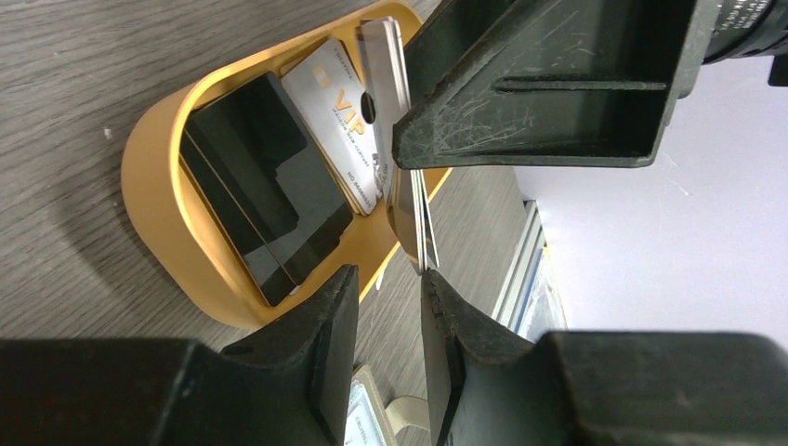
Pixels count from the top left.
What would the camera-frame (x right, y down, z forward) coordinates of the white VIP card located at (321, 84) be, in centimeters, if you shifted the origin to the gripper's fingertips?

-3.5, -9.0, 5.5

